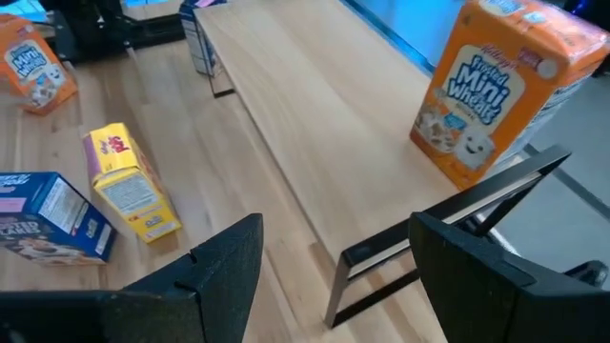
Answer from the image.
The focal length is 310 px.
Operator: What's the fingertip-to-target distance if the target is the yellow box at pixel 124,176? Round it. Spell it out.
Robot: twenty-five centimetres
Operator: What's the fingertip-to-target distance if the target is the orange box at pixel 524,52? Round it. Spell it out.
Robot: fifteen centimetres
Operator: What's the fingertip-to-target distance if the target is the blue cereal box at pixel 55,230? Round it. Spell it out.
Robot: thirty centimetres
